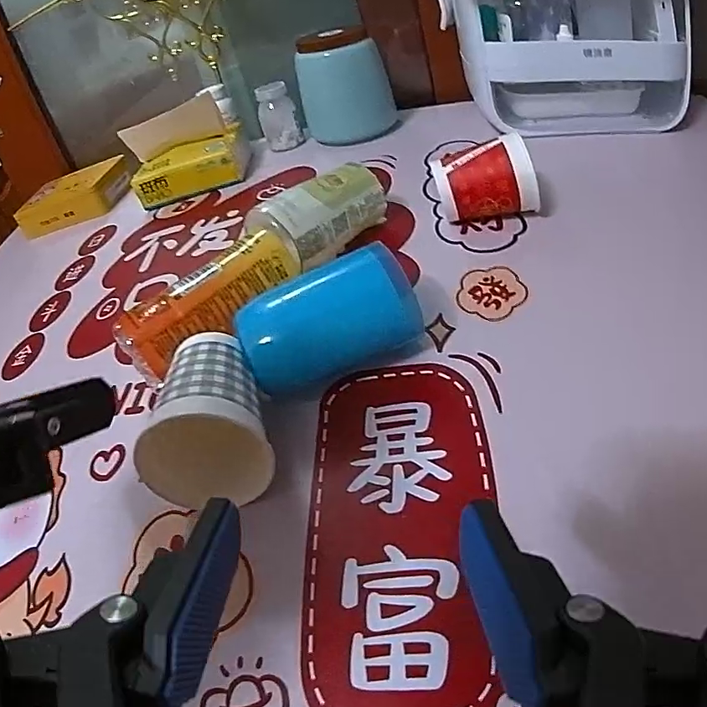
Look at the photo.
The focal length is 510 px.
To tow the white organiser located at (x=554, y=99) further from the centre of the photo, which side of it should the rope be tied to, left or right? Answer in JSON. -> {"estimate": "right"}
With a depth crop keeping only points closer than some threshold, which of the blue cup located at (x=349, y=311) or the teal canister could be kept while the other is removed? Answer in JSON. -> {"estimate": "the blue cup"}
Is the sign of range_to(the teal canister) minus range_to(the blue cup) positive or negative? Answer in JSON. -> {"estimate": "positive"}
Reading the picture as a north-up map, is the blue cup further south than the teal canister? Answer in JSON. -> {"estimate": "yes"}
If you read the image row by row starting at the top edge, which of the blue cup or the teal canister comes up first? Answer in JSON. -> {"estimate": "the teal canister"}
